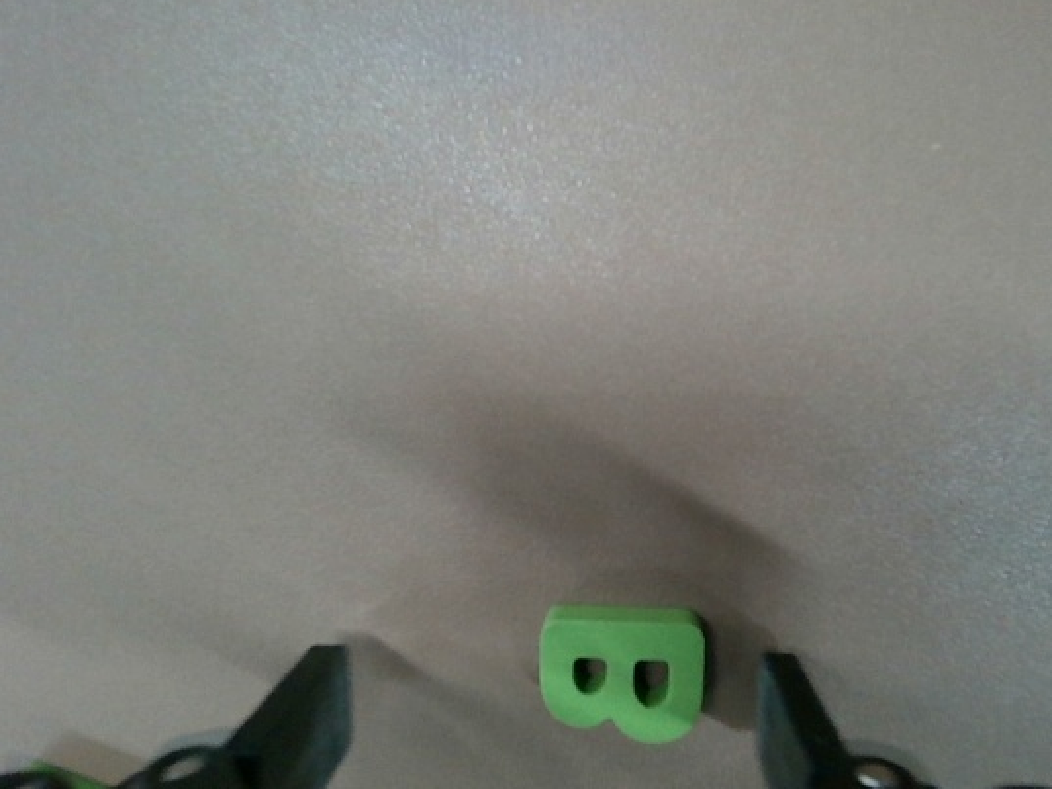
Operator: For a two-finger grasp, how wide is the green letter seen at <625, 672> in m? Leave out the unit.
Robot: 0.032
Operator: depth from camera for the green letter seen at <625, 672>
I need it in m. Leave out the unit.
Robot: 0.145
